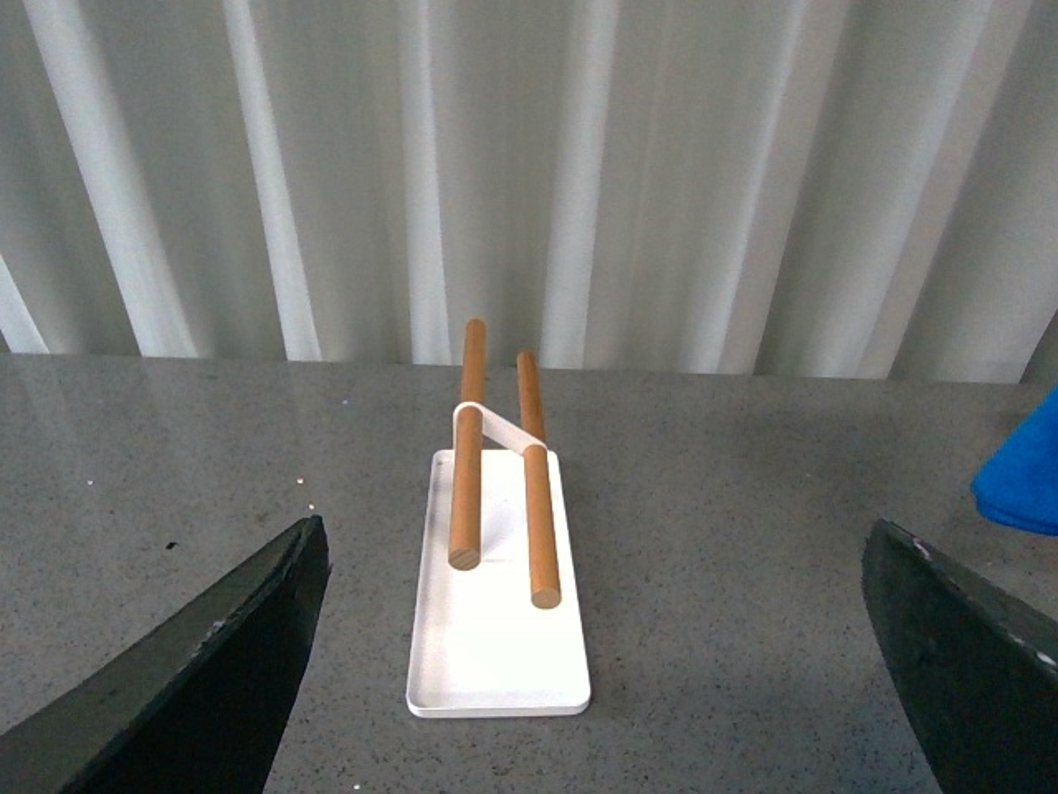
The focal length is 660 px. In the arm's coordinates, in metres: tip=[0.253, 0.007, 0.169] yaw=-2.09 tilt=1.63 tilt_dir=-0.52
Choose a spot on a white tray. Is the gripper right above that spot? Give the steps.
White tray: pixel (493, 654)
Spot straight below the gripper: below the picture
Offset right in the picture ≈ -0.023 m
Offset up in the picture ≈ 0.213 m
Picture right, in the arm's axes = (cos(yaw), sin(yaw)) = (cos(-2.09), sin(-2.09)) = (-0.496, -0.868)
Picture up, in the arm's axes = (-sin(yaw), cos(yaw)) = (0.868, -0.496)
Move = offset right · picture right + offset up · picture up = -0.023 · (-0.496, -0.868) + 0.213 · (0.868, -0.496) = (0.196, -0.086) m
Target = tip + move = (0.253, 0.007) + (0.196, -0.086) = (0.449, -0.079) m
Length of the move = √(0.196² + (-0.086)²) = 0.214 m
Lined up (within 0.02 m)? 0.214 ≥ 0.02, so no
